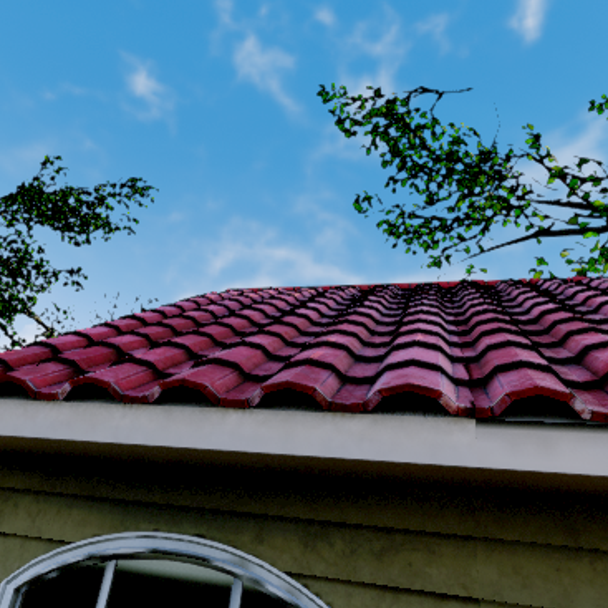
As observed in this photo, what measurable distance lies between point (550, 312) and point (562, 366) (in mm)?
1383

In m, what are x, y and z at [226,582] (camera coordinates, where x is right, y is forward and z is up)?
(-0.41, 2.71, -1.42)

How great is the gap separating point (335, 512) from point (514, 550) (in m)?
0.82

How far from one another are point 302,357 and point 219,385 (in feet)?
1.78

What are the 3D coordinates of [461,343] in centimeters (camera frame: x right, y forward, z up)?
(102, 358, -26)

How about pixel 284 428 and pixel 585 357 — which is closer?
pixel 284 428

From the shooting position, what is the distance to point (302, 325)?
4.39 meters

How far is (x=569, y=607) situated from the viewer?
234 cm

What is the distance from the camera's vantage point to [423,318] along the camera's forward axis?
13.3ft

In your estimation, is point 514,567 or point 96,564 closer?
point 514,567

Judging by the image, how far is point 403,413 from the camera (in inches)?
95.4

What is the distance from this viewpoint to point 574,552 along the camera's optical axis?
2.44 m

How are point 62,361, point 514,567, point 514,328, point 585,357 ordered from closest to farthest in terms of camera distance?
point 514,567 → point 585,357 → point 62,361 → point 514,328

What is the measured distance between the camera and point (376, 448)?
2347 millimetres

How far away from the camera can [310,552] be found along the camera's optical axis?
264 centimetres

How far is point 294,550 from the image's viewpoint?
8.74ft

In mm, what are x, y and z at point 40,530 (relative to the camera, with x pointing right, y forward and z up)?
(-1531, 2985, -1313)

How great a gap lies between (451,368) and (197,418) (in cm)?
138

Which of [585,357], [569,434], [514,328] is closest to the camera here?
[569,434]

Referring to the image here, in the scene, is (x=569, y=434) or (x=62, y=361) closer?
(x=569, y=434)

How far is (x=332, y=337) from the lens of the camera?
354cm

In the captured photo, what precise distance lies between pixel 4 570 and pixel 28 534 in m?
0.22

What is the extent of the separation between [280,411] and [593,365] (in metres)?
1.60
